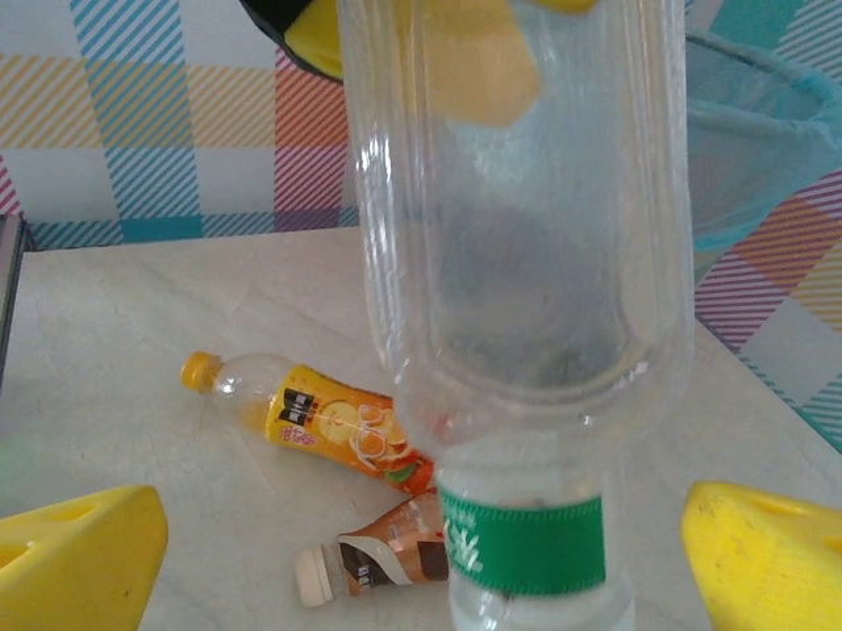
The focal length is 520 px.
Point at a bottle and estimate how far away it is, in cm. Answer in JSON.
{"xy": [282, 400], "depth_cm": 36.3}
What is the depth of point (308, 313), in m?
0.513
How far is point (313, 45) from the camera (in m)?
0.131
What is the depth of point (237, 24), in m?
0.495
